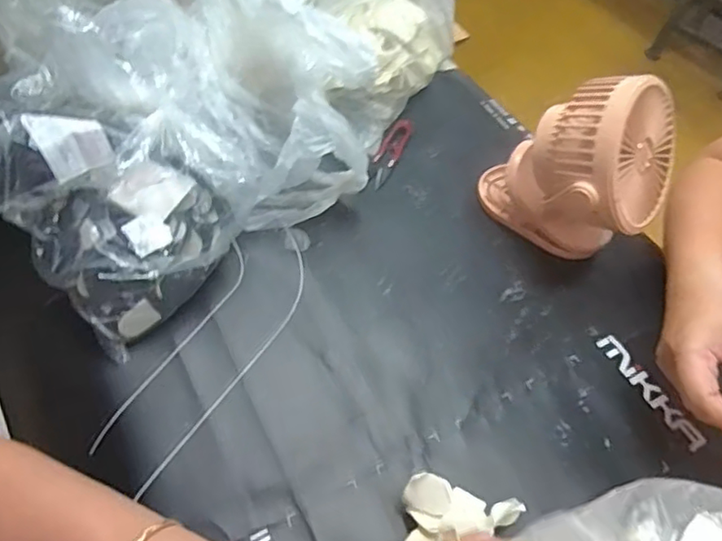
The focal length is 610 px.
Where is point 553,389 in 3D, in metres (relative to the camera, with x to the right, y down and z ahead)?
(0.150, 0.090, 0.510)

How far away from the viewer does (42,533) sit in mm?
323

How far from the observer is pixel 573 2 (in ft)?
6.408

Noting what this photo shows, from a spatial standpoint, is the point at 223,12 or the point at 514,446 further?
the point at 223,12

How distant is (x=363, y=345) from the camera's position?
0.507 m

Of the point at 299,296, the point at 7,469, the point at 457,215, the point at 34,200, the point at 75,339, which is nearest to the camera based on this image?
the point at 7,469

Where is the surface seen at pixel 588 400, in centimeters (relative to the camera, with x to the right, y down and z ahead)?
(17.6, 9.8, 50.9)

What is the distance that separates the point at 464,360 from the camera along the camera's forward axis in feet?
1.672

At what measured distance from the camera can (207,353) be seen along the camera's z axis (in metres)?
0.489

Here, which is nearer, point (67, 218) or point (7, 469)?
point (7, 469)

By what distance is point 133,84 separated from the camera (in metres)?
0.468

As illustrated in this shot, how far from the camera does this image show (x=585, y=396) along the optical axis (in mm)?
510

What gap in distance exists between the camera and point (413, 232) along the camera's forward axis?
1.877ft

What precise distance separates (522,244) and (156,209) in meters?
0.332

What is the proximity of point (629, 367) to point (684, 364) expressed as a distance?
9.0 cm

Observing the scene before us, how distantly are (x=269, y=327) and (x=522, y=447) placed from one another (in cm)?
21.1

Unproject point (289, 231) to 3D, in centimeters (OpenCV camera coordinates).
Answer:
(-6.5, -3.6, 54.6)

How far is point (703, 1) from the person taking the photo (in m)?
1.850

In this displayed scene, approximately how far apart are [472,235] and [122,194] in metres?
0.314

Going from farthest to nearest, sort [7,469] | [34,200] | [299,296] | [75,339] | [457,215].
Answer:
[75,339] > [457,215] > [299,296] > [34,200] > [7,469]

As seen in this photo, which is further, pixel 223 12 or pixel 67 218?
pixel 223 12

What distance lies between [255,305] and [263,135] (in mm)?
150
